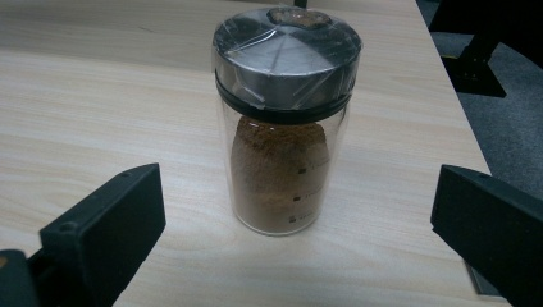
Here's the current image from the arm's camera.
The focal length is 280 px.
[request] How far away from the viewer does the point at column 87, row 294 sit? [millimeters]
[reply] 58 mm
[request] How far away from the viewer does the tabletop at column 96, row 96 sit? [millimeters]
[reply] 275 mm
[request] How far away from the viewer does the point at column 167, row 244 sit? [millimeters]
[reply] 172 mm
